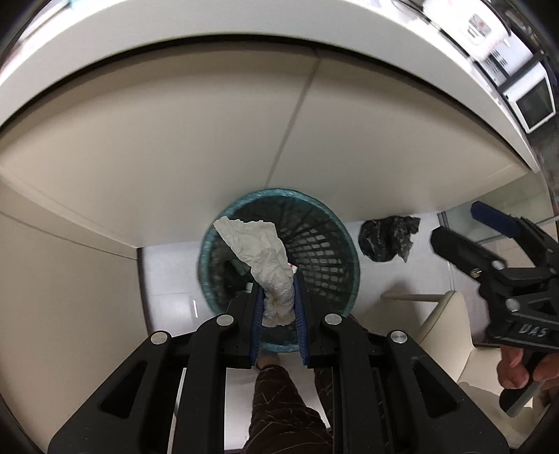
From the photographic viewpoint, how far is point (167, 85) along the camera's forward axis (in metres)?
0.13

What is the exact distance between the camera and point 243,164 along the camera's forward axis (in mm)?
287

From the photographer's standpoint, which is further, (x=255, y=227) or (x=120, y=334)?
(x=120, y=334)

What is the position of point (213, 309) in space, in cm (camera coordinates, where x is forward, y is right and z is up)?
(28.6, -9.2, -11.5)

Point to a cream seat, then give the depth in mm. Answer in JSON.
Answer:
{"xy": [444, 325], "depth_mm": 465}

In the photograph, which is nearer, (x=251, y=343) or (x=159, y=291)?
(x=251, y=343)

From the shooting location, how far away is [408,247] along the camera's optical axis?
2.754 ft

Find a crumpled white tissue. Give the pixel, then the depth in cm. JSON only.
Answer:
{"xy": [260, 251], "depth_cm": 12.9}

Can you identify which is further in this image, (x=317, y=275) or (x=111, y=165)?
(x=317, y=275)

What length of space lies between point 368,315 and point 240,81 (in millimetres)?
1046

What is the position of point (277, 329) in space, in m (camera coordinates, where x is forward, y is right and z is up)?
(0.372, 0.001, -0.186)

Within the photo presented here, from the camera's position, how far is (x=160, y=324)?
27.87 inches

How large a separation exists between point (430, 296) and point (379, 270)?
35.2 centimetres

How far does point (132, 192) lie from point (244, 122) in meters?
0.22

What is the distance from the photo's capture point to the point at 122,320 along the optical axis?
0.48 meters

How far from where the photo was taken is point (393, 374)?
0.162 ft

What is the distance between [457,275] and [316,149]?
1.54 m

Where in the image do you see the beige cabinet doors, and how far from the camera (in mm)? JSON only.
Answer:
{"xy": [210, 147], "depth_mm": 229}

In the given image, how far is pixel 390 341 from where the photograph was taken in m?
0.06

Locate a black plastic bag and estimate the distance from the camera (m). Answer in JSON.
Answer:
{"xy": [388, 238], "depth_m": 0.882}

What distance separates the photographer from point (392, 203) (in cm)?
64.6

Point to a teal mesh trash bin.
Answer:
(344, 241)
